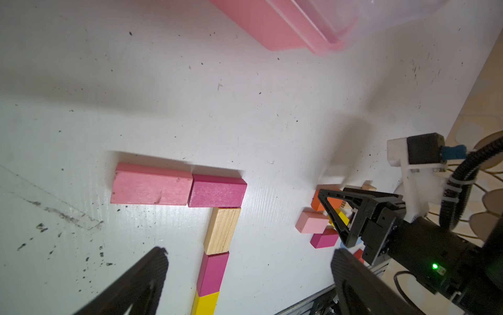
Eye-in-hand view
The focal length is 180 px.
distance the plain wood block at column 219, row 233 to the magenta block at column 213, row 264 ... 4 cm.
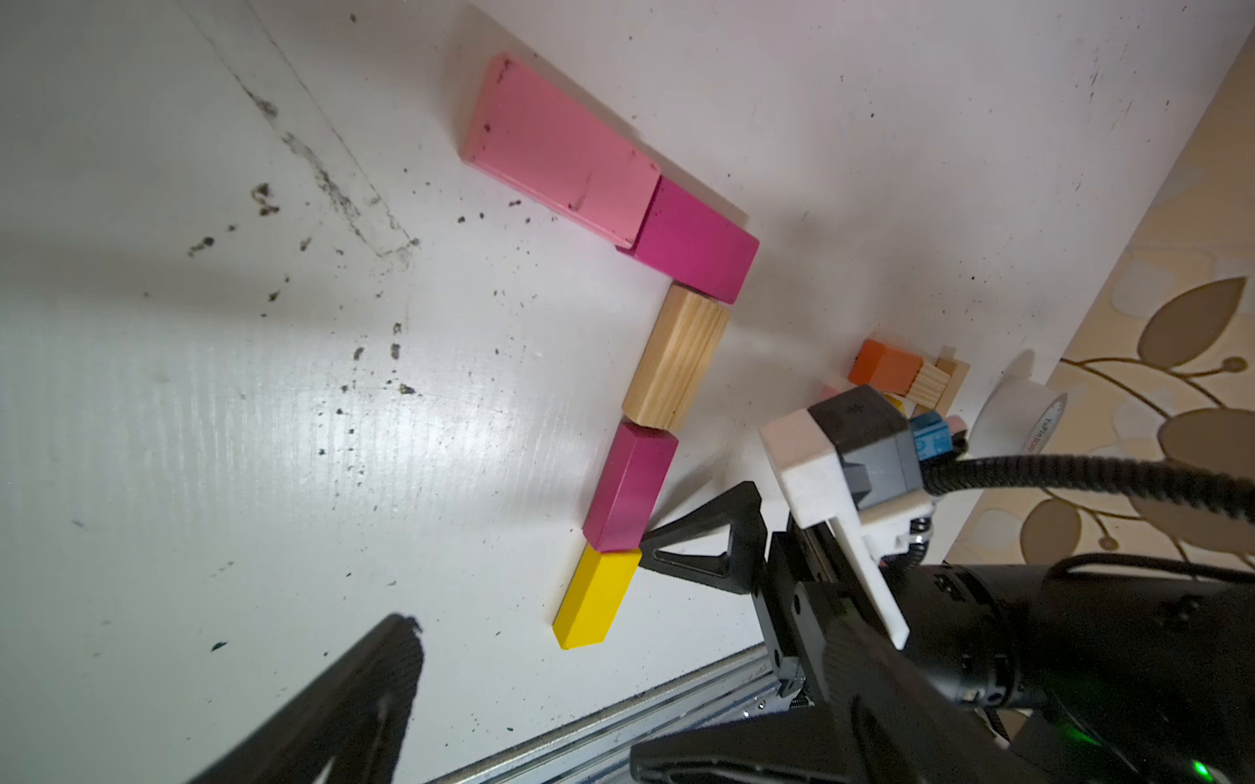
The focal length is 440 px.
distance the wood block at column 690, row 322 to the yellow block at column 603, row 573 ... 13 cm.
